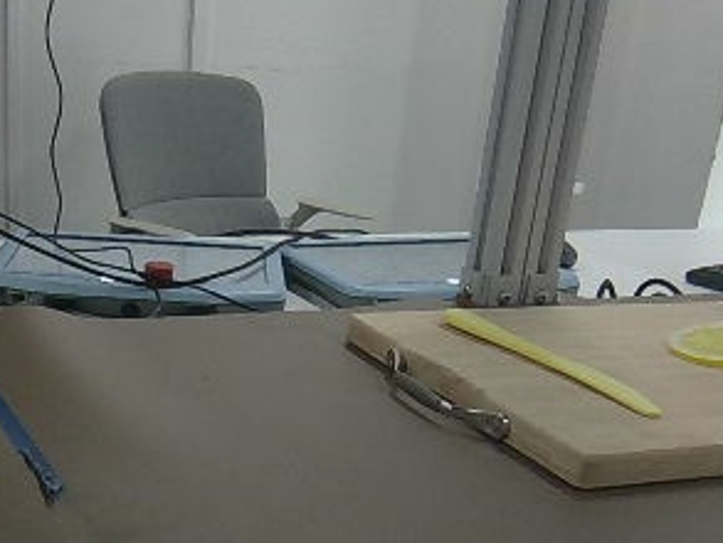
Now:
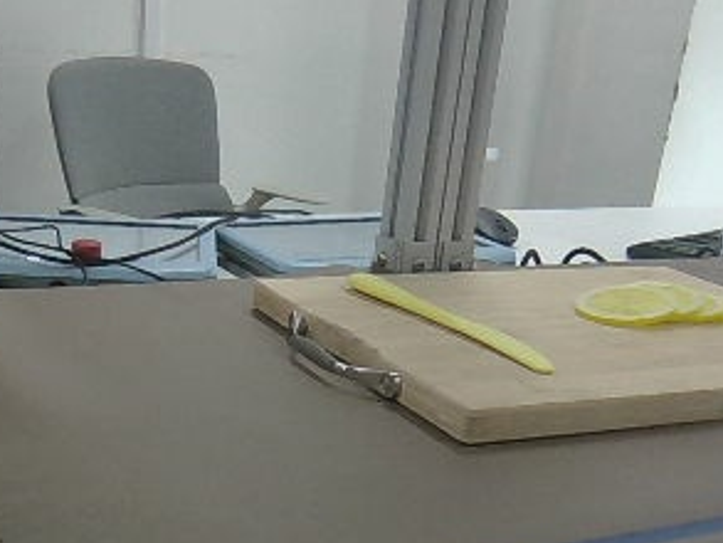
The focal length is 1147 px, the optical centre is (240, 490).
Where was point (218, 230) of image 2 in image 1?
[283, 251]
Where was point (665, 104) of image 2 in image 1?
[713, 123]
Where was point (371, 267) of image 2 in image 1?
[454, 299]
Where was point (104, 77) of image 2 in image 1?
[156, 92]
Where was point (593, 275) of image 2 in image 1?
[678, 310]
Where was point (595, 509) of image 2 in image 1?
out of view
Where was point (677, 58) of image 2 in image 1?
out of view
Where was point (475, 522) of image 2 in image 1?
out of view
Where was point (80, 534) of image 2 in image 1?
out of view
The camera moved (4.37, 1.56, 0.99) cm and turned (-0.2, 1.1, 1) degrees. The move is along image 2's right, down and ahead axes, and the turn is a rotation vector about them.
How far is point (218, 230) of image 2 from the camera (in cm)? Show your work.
Same point in image 1: (283, 251)
Lens distortion: small
Without the rotation = (283, 251) rotated by (0.2, -1.1, -1) degrees = (257, 246)
Shift in x = 257 - 218 = 39 px
Pixels from centre = 257 - 240 = 17 px
Depth = (focal length * move right - pixels from centre * move ahead) / shift = (1147 * 4.37 - 17 * 0.99) / 39 = (5012.39 - 16.83) / 39 = 4995.56 / 39 = 128.1 cm
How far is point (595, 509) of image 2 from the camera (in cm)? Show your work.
Same point in image 1: out of view, so can't triangulate
Depth ≈ 46.9 cm
